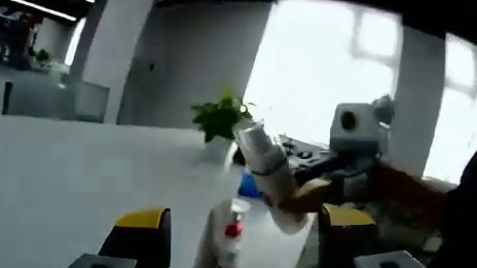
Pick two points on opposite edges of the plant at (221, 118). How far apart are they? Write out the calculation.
Actual size: about 27.9 cm
Edges: (200, 128), (247, 107)
Size in the image = sqrt((247 - 200)^2 + (128 - 107)^2) = 51 px
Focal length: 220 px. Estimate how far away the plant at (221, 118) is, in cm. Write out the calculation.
Distance from the camera = focal length * actual size / size in the image = 220 * 27.9 / 51 = 120.4 cm
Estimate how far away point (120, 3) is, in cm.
218.2
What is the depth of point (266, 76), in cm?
257.8
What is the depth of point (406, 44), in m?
1.972
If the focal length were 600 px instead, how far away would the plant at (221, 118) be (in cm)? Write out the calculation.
Distance from the camera = focal length * actual size / size in the image = 600 * 27.9 / 51 = 328.2 cm
